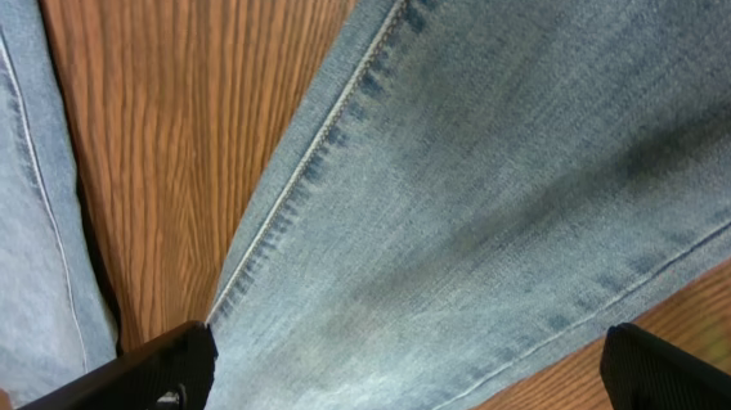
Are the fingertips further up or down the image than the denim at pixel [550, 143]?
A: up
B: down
B

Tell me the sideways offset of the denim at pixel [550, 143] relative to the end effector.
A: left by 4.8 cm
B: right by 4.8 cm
B

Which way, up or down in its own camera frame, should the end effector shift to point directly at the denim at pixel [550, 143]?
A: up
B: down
A

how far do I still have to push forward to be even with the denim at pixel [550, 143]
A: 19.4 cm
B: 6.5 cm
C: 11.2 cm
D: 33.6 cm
B

